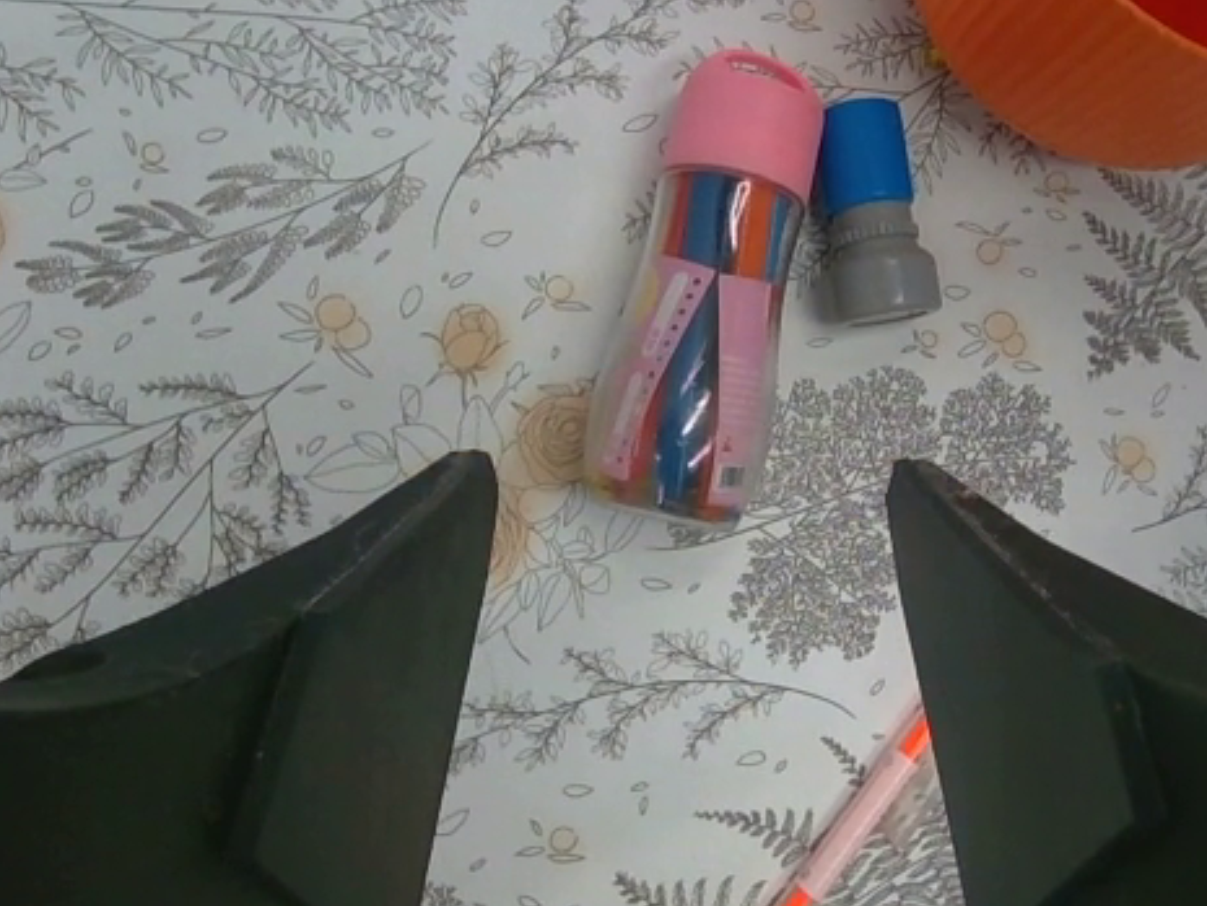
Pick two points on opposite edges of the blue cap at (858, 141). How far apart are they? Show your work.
Real size ≈ 3.1 cm
Endpoints: (851, 99), (870, 201)
Apparent size = √((870 - 851)² + (201 - 99)²) = 104 px
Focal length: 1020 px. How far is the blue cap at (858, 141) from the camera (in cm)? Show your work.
Distance from the camera = focal length × real size / apparent size = 1020 × 3.1 / 104 = 30.4 cm
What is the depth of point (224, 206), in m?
0.287
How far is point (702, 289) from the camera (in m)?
0.266
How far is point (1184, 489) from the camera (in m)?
0.331
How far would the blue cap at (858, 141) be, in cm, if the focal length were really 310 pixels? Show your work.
Distance from the camera = focal length × real size / apparent size = 310 × 3.1 / 104 = 9.2 cm
